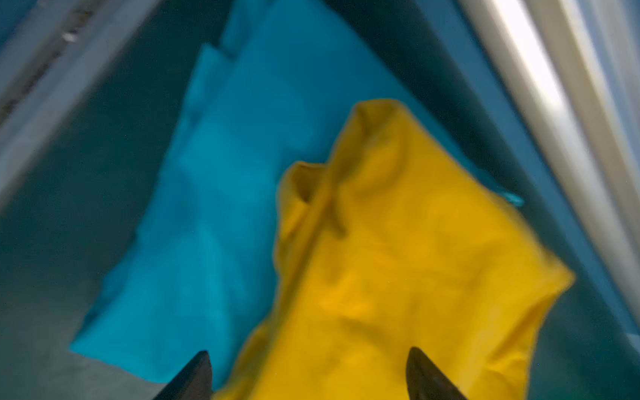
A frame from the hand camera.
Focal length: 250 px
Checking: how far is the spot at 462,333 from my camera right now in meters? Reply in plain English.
The z-distance from the camera to the spot at 462,333 is 0.146m.
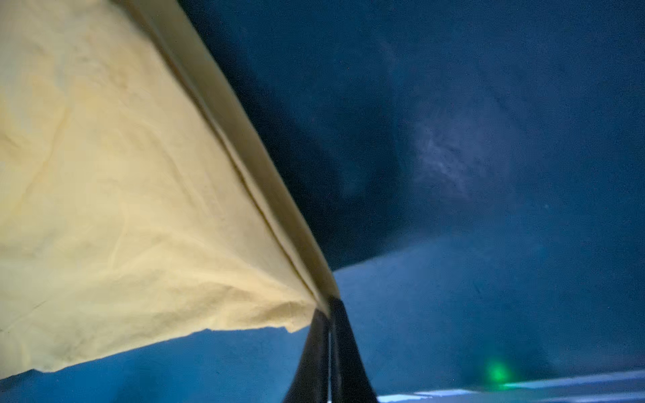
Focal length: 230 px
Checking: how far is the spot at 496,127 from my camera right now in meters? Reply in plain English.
The z-distance from the camera to the spot at 496,127 is 0.069m.
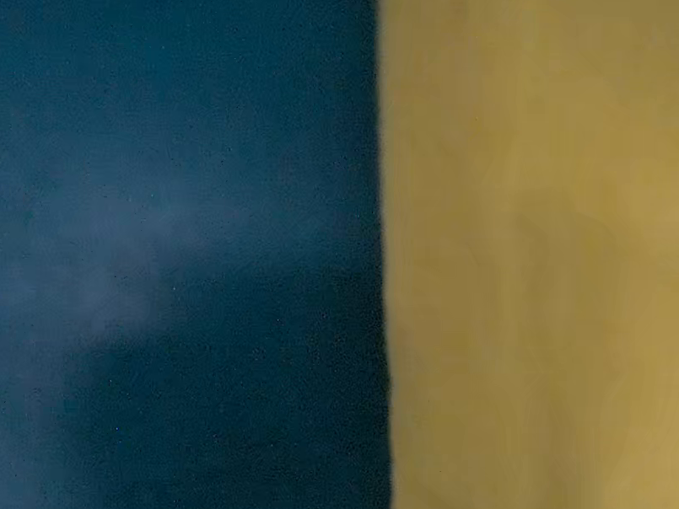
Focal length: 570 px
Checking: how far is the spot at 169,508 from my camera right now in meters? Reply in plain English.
The z-distance from the camera to the spot at 169,508 is 0.075m.
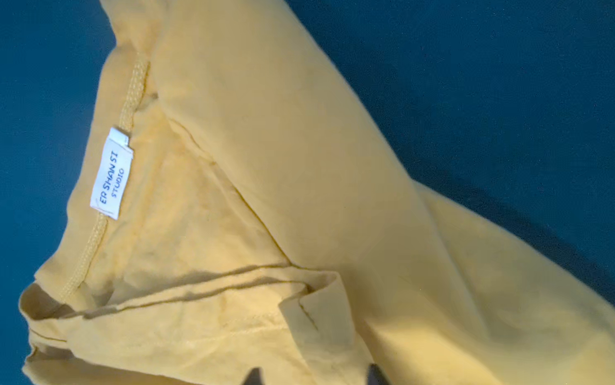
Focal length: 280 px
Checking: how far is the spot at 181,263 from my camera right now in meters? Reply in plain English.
The z-distance from the camera to the spot at 181,263 is 0.150m.
